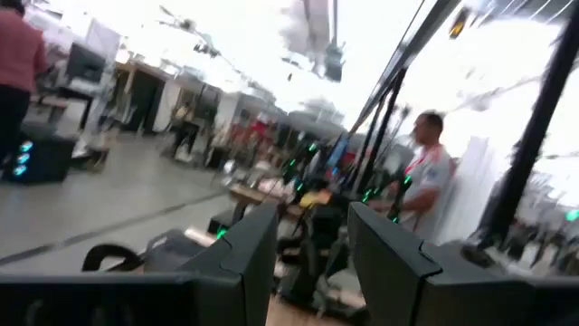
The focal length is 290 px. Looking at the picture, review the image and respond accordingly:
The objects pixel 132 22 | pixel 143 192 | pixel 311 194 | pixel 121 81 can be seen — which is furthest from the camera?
pixel 121 81

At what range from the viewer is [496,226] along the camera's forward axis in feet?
2.060

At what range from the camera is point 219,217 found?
223.5cm

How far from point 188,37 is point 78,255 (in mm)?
4234

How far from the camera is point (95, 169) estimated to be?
3.915 meters

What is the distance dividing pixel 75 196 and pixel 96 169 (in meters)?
1.018

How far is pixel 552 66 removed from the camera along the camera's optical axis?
2.119 feet

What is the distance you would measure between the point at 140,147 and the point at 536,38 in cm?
621.1

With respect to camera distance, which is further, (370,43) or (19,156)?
(370,43)

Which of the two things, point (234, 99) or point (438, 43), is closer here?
point (438, 43)

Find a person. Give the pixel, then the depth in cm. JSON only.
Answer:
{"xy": [425, 172], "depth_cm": 196.3}

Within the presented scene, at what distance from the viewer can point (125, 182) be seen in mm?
3905

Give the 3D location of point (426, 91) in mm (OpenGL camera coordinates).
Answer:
(1736, 949, -3747)

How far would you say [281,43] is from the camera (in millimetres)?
4627

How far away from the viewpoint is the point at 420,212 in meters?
1.953

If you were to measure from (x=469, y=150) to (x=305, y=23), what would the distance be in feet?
8.773

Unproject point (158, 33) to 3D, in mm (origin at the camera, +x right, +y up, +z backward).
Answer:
(-2253, 2254, -4938)

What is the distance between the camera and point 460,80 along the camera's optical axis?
3.517 m
